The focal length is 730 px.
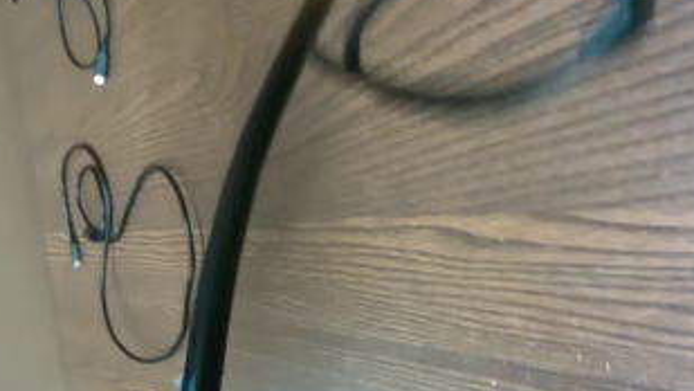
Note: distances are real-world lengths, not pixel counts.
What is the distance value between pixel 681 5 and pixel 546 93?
0.063 m

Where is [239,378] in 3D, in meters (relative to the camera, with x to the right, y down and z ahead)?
(-0.086, 0.144, 0.575)

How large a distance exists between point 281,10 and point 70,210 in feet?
1.551

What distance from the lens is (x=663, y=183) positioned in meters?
0.305

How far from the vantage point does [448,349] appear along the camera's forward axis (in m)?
0.404

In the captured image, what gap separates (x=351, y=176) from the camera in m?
0.437

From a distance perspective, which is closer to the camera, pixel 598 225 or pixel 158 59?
pixel 598 225

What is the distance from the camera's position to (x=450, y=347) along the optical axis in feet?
1.321

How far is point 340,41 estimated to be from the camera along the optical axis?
0.424m

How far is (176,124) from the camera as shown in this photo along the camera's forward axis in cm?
58.6

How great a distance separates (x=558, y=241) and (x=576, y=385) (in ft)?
0.213

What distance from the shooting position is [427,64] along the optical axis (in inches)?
14.98

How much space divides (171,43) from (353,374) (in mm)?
294

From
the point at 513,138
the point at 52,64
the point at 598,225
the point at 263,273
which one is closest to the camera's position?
the point at 598,225

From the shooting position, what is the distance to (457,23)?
1.191 feet

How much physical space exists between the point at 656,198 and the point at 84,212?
0.623 m

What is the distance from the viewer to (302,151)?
18.41 inches

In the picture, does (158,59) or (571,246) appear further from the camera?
(158,59)

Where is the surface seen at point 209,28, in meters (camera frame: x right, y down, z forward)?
(-0.101, -0.123, 0.525)

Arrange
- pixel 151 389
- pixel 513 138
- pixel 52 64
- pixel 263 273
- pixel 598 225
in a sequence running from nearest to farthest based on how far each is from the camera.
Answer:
1. pixel 598 225
2. pixel 513 138
3. pixel 263 273
4. pixel 151 389
5. pixel 52 64

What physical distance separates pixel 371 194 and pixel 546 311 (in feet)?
0.383

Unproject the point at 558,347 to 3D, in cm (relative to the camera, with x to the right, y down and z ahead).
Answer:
(9.2, 6.8, 35.3)
